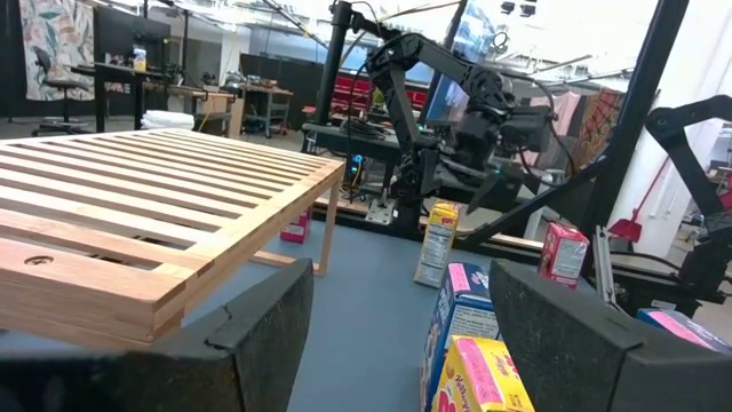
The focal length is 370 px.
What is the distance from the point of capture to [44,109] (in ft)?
12.085

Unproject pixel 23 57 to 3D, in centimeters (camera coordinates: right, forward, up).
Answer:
(-323.4, 343.2, 142.0)

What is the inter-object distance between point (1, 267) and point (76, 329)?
3.4cm

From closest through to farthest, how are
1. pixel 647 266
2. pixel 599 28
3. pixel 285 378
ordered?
pixel 285 378 → pixel 647 266 → pixel 599 28

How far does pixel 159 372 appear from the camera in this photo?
1.64 inches

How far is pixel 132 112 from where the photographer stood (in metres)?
4.173

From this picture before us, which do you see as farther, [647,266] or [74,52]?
[74,52]

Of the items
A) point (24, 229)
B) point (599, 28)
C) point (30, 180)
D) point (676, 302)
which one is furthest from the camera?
point (599, 28)

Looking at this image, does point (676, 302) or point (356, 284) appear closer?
point (356, 284)

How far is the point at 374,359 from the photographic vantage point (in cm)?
38.4

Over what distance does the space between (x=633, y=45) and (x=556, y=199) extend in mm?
4418

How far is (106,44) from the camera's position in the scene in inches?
140.86

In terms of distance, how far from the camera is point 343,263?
595 millimetres

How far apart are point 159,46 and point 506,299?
4646mm

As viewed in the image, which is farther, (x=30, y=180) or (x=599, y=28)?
(x=599, y=28)

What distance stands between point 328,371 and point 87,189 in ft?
0.829

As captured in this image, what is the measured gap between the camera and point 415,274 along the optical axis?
22.93 inches

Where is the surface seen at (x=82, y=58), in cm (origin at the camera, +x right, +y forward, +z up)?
(-297.1, 379.6, 156.3)

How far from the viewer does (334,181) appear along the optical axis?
1.496 ft

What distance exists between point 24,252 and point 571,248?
57.8 cm

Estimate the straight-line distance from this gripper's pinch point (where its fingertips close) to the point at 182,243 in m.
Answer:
0.127

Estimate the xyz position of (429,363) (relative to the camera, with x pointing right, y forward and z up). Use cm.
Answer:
(5.5, 33.5, -13.9)

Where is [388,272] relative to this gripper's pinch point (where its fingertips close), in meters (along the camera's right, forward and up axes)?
(0.020, 0.482, -0.082)

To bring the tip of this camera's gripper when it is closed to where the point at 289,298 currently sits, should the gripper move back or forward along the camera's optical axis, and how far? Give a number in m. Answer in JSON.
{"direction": "back", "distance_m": 0.025}

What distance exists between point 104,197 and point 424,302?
1.341 ft

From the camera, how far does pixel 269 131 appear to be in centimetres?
474.6

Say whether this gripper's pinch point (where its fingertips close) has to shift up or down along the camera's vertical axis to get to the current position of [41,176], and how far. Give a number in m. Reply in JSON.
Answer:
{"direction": "up", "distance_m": 0.041}
